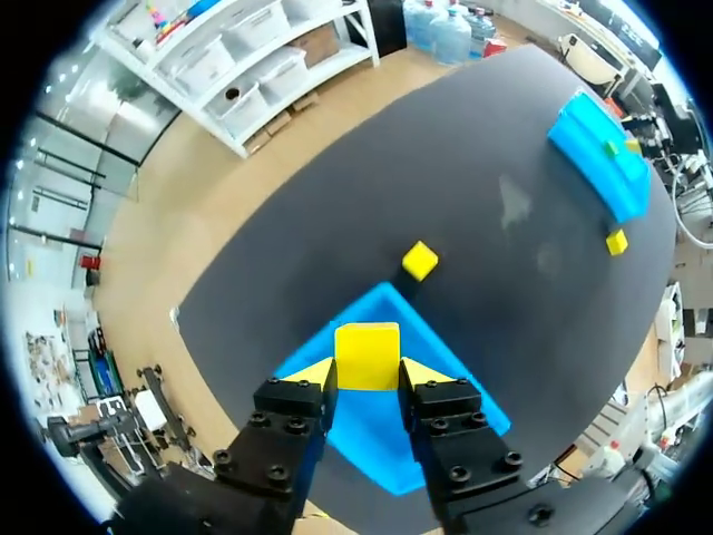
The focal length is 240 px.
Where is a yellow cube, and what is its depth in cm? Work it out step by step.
Pixel: (419, 261)
Endpoints: (409, 272), (430, 250)
Apparent size = sqrt((430 - 409)**2 + (272 - 250)**2) = 30 px
True size ~ 3.5 cm
Depth = focal length * true size / apparent size = 240 * 3.5 / 30 = 28.0 cm
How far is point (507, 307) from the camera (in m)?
0.265
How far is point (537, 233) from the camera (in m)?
0.266
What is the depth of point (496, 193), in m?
0.282
